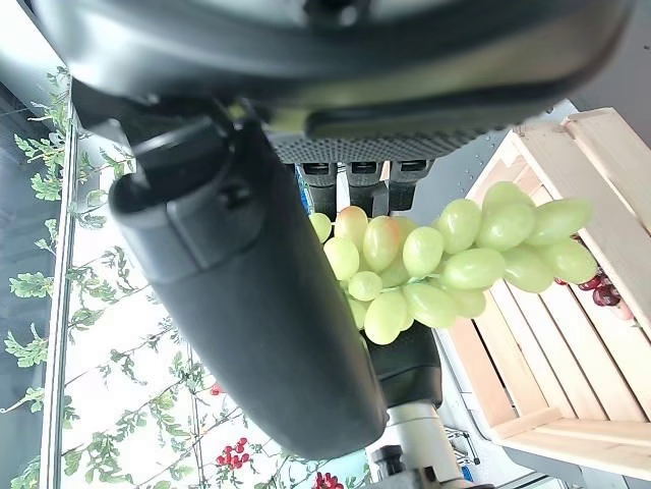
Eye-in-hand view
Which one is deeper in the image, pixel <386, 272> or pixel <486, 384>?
pixel <486, 384>
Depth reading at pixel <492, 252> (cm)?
~14.8cm
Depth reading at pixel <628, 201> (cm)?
~31.3cm
